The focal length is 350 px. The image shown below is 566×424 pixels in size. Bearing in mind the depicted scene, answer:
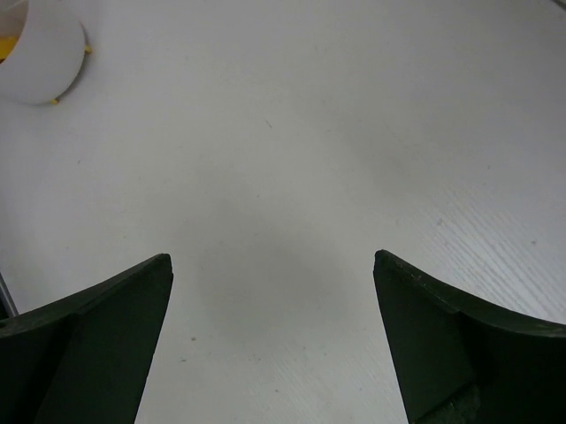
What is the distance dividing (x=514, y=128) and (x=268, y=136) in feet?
0.79

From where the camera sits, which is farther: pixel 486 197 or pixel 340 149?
pixel 340 149

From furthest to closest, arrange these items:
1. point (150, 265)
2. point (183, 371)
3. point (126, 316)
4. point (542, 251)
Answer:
point (183, 371) > point (542, 251) > point (150, 265) > point (126, 316)

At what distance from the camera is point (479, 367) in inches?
2.71

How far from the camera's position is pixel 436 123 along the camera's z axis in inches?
13.30

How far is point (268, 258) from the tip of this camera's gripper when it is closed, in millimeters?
224

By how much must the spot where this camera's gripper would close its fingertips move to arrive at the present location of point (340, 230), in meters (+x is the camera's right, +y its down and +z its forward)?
(0.062, -0.003, 0.203)

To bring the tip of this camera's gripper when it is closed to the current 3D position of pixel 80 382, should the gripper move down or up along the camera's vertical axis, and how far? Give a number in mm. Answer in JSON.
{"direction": "down", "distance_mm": 21}

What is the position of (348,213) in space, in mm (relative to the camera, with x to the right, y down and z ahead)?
(63, -1, 352)

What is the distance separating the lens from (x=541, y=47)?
1.045 ft

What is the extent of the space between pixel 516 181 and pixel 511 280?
3.48 inches

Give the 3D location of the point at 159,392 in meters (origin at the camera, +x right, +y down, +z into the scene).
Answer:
(-0.141, 0.200, 0.389)

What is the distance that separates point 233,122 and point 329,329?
25.1 centimetres

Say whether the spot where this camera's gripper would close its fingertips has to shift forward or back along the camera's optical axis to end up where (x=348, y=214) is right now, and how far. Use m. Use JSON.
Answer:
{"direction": "forward", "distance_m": 0.202}

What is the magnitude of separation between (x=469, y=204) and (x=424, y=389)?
10.44 inches

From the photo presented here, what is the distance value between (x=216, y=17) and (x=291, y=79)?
0.14m

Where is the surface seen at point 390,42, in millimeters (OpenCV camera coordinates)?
(110, -179, 361)

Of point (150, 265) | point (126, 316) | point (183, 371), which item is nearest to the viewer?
point (126, 316)

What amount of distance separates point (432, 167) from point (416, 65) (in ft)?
0.35

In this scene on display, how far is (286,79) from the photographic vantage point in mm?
391

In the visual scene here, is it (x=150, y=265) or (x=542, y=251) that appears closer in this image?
(x=150, y=265)

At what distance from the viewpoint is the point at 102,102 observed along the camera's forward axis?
0.47m

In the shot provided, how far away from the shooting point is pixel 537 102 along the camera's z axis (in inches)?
12.36

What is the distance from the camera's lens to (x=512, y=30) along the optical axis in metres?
0.33

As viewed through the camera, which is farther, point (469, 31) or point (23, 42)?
point (23, 42)

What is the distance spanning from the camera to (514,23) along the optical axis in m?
0.33

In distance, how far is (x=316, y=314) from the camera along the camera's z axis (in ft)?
1.14
